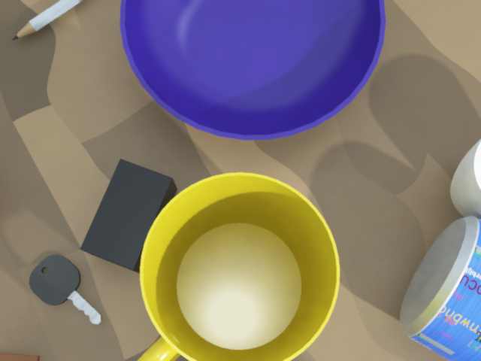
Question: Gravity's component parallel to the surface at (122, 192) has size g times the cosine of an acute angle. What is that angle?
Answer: 90°

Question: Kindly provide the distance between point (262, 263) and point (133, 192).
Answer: 3.5 inches

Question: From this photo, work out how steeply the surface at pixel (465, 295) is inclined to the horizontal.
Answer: 17°

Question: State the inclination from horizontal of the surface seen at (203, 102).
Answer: 34°

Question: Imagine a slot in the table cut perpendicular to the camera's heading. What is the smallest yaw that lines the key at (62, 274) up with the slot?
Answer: 42°

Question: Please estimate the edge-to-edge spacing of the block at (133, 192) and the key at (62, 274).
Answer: 0.5 inches

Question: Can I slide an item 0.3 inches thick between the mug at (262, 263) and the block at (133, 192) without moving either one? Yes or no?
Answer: yes

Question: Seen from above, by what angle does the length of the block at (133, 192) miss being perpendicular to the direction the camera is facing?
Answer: 69°

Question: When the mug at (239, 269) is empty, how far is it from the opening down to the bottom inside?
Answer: 4.2 inches

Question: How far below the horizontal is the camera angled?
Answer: 76°

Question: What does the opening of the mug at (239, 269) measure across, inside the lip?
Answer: 3.2 inches

